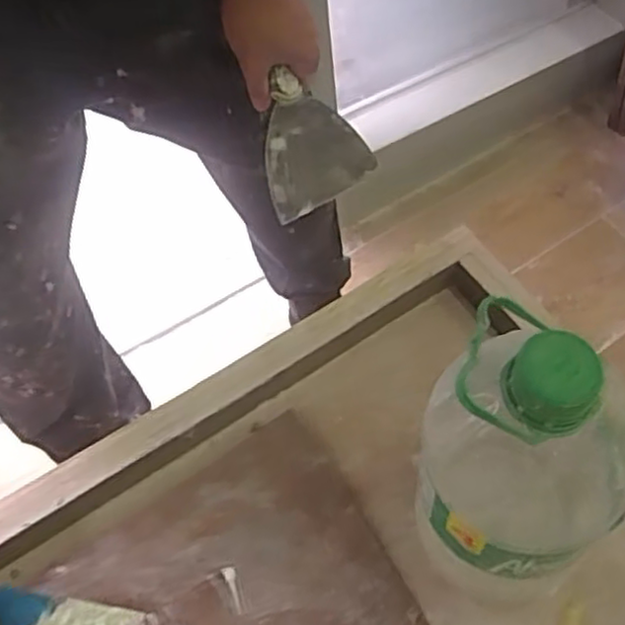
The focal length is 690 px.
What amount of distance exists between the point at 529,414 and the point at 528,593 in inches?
11.06

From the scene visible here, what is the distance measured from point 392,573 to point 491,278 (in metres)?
0.291

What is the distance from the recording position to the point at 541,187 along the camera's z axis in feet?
3.919

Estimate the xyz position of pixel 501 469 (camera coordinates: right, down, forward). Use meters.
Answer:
(0.122, 0.096, 0.428)

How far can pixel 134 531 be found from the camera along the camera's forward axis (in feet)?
2.182

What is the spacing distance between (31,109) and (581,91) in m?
1.025

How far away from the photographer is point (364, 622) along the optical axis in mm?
588

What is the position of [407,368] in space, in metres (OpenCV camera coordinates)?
(0.108, 0.056, 0.728)

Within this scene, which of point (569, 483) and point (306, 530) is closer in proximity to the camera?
point (569, 483)

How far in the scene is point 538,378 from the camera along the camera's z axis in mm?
376

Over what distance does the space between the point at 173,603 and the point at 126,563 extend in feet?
0.173

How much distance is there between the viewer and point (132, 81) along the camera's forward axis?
2.012ft

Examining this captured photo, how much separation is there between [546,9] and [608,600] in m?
1.036

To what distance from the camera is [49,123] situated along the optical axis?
58.9cm

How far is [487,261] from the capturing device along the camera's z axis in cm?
70.0

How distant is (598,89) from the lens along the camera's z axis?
1192 millimetres

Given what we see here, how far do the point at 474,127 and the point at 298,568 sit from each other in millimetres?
943

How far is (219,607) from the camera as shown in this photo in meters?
0.611

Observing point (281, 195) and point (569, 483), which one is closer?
point (569, 483)

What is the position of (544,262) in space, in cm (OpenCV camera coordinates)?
(40.9, -8.8, 113.2)
